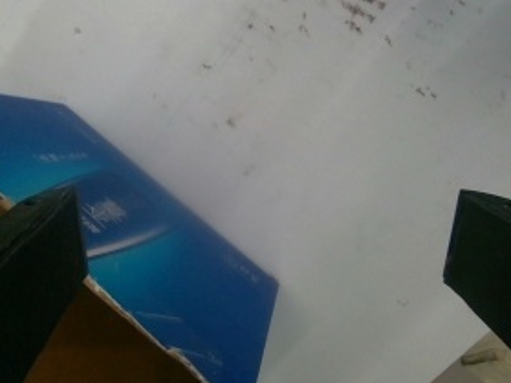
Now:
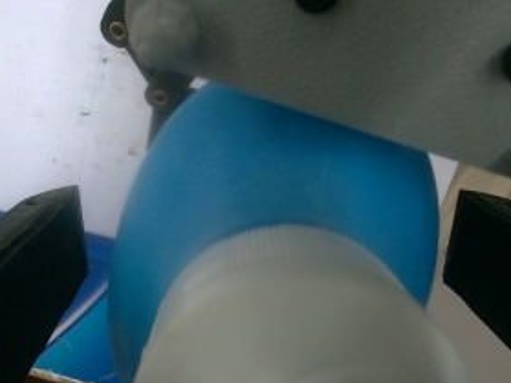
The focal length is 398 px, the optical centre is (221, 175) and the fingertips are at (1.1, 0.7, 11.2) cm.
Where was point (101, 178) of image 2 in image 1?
[189, 132]
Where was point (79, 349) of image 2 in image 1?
[126, 274]
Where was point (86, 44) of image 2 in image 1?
[240, 4]
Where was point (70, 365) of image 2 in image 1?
[114, 287]
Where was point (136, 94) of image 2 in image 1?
[264, 70]
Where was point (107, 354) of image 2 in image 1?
[155, 291]
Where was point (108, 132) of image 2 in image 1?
[219, 94]
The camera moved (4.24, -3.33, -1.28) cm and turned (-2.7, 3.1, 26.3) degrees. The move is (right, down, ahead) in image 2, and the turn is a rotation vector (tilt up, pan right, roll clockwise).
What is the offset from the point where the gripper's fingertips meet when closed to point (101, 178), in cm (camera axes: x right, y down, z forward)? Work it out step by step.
In image 1: (189, 132)
Lens distortion: small
With the camera's turn undone = (189, 132) rotated by (2.7, -3.1, -26.3) degrees = (147, 137)
Parallax in x = 147 − 101 = 46 px
Pixels from centre = 147 − 221 = -74 px
Depth = (focal length × move right − pixels from centre × move ahead) / parallax = (398 × 4.24 − (-74) × (-1.28)) / 46 = (1687.52 − 94.72) / 46 = 1592.8 / 46 = 34.6 cm
Right of the camera = (x − centre x) × depth / focal length = (101 − 221) × 34.6 / 398 = -10.4 cm
Down from the camera = (y − centre y) × depth / focal length = (178 − 175) × 34.6 / 398 = 0.3 cm
Offset = (right, down, depth) − fingertips = (-10.4, 0.3, 34.6) − (1.1, 0.7, 11.2) = (-11.5, -0.4, 23.4) cm
Between the fingers? no
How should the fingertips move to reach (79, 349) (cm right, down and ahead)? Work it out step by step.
In image 1: (126, 274)
Lens distortion: small
With the camera's turn undone = (126, 274) rotated by (2.7, -3.1, -26.3) degrees = (155, 292)
Parallax in x = 155 − 79 = 76 px
Pixels from centre = 155 − 221 = -66 px
Depth = (focal length × move right − pixels from centre × move ahead) / parallax = (398 × 4.24 − (-66) × (-1.28)) / 76 = (1687.52 − 84.48) / 76 = 1603.04 / 76 = 21.1 cm
Right of the camera = (x − centre x) × depth / focal length = (79 − 221) × 21.1 / 398 = -7.5 cm
Down from the camera = (y − centre y) × depth / focal length = (349 − 175) × 21.1 / 398 = 9.2 cm
Offset = (right, down, depth) − fingertips = (-7.5, 9.2, 21.1) − (1.1, 0.7, 11.2) = (-8.6, 8.5, 9.9) cm
Between the fingers? no
